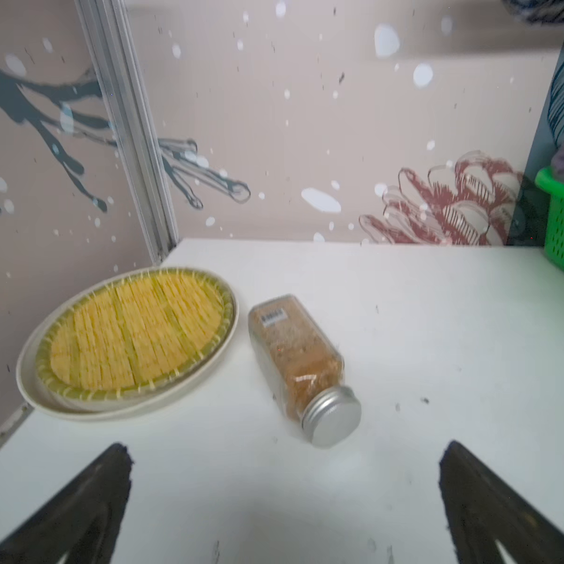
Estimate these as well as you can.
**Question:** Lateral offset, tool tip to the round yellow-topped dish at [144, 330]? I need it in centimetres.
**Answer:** 14.0 left

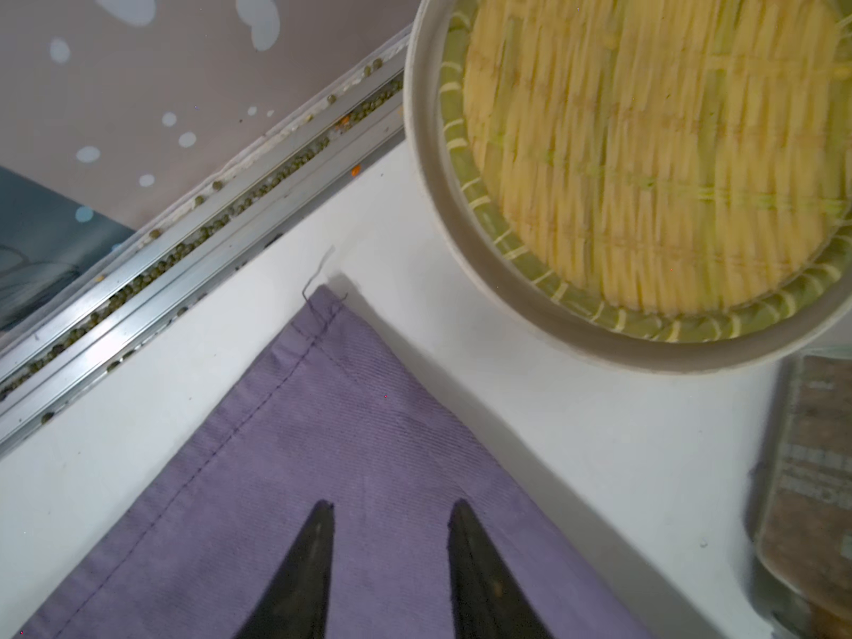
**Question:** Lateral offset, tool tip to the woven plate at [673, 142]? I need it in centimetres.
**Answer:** 12.0 right

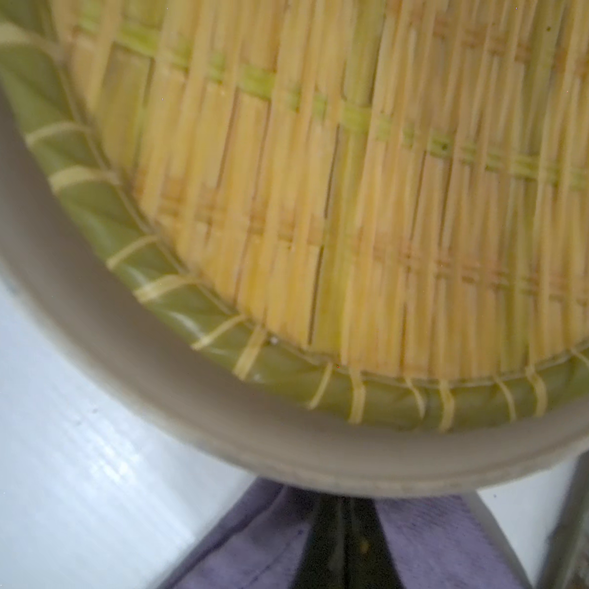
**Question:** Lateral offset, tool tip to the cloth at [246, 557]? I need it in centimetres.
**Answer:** 2.6 left

